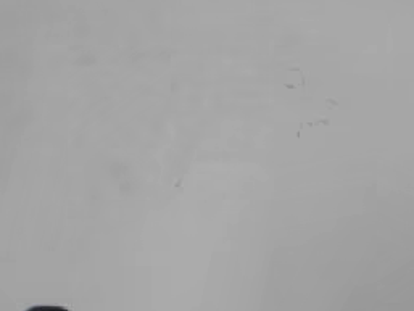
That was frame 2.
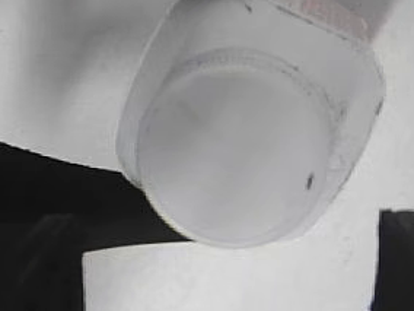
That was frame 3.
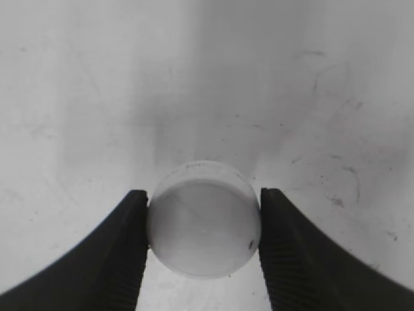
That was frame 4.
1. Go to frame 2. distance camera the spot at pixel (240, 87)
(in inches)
18.9
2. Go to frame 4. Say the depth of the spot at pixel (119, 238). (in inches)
3.4
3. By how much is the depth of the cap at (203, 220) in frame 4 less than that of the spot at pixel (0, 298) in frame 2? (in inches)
11.3
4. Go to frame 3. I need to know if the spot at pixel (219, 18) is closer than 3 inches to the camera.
no
